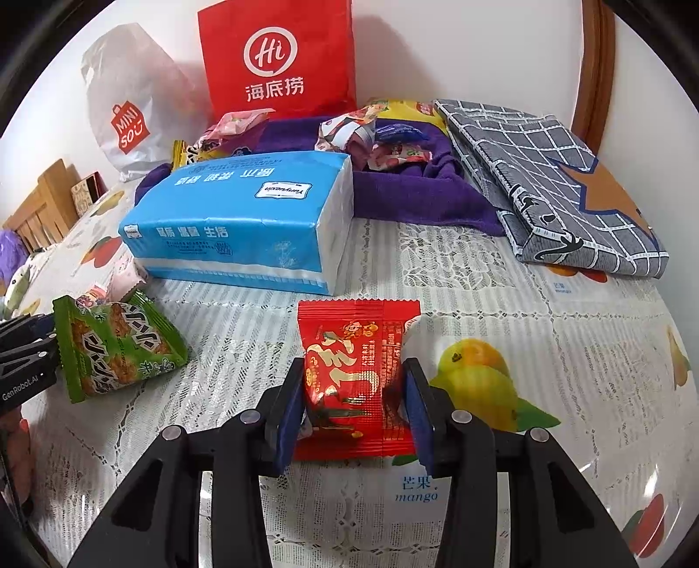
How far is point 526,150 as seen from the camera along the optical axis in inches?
10.79

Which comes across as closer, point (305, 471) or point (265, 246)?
point (305, 471)

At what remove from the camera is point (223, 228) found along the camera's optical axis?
120 mm

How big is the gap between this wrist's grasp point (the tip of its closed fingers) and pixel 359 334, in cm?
3.0

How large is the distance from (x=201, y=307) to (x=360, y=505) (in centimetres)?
14.2

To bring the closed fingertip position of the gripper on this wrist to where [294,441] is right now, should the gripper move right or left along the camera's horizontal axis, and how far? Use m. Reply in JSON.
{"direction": "left", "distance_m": 0.022}

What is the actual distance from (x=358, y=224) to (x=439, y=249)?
0.064 metres

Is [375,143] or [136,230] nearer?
[136,230]

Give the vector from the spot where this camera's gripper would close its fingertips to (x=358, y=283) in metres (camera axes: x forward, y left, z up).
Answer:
(0.033, -0.001, 0.045)

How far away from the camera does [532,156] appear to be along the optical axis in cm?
26.5

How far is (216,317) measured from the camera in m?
0.147

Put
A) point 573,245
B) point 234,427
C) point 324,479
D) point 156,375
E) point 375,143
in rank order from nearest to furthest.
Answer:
point 234,427 < point 324,479 < point 156,375 < point 573,245 < point 375,143

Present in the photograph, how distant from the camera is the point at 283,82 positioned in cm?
28.2

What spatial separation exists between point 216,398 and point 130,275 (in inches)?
4.67

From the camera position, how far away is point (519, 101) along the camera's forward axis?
340mm

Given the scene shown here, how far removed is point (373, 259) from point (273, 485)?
142 millimetres

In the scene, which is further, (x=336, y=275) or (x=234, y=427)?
(x=336, y=275)

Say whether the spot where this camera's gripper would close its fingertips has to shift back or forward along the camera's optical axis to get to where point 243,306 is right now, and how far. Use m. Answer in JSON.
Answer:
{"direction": "forward", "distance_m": 0.023}

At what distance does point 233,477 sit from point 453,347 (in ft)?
0.382

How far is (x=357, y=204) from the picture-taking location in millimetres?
197

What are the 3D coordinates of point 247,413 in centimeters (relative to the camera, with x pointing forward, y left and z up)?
(7.5, 3.4, -3.7)

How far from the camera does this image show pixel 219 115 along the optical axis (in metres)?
0.322

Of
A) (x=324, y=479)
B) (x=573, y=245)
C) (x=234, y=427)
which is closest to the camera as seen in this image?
(x=234, y=427)

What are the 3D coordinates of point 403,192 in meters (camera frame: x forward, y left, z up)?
(0.183, -0.035, 0.077)

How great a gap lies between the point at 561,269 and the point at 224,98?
0.488m

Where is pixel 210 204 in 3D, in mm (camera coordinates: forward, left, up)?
(125, 78, 51)

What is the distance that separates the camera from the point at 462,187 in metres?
0.179
